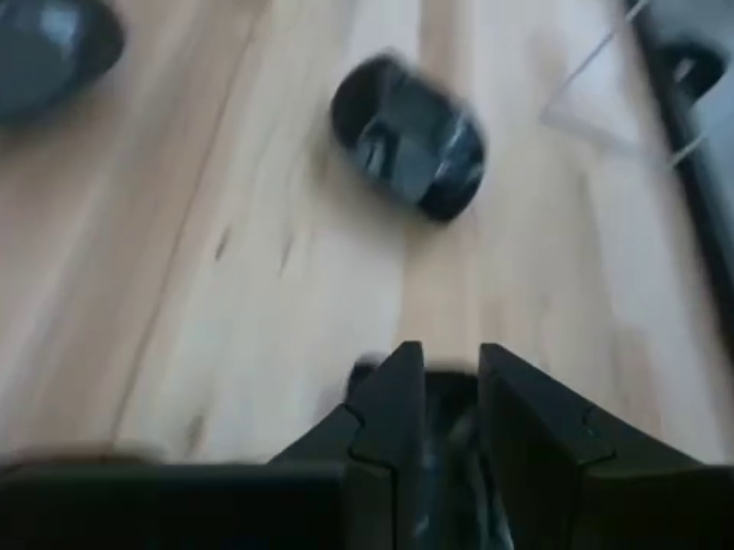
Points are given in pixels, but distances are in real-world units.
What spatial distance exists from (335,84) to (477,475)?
21.8 cm

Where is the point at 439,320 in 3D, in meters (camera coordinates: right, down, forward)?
(0.035, 0.021, 0.236)

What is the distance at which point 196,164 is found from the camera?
0.229 metres

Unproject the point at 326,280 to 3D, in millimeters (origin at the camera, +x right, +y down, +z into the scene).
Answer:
(-18, 2, 225)

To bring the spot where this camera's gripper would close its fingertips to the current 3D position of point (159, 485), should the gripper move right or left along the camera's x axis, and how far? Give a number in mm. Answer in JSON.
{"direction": "left", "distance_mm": 33}

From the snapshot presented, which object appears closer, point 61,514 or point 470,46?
point 61,514

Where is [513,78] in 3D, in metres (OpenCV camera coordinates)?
(0.107, -0.143, 0.355)

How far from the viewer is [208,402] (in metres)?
0.185

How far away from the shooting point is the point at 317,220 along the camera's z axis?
238 mm

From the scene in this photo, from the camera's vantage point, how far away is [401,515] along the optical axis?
0.065 m

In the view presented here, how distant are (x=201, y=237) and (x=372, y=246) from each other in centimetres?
7.7

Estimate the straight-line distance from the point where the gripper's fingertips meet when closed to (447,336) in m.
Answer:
0.127

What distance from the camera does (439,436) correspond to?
18.4 centimetres

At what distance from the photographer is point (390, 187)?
0.245m

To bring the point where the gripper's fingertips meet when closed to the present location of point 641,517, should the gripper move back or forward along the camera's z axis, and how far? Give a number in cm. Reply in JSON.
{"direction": "back", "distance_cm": 6.3}

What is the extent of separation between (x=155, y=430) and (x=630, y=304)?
0.260 metres

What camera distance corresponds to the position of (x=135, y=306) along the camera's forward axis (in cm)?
19.2

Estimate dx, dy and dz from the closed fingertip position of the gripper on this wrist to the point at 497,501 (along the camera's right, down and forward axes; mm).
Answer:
(31, 67, 76)

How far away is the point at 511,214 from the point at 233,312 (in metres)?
0.169

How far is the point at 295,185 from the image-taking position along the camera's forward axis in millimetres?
243

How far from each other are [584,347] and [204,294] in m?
0.193

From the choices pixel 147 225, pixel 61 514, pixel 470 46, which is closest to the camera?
pixel 61 514

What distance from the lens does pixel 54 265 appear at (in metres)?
0.189

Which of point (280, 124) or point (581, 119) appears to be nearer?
point (280, 124)

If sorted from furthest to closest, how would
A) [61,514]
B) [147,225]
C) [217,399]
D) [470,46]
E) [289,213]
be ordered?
[470,46] → [289,213] → [147,225] → [217,399] → [61,514]

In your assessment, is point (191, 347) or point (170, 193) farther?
point (170, 193)

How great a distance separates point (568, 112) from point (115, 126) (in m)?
0.298
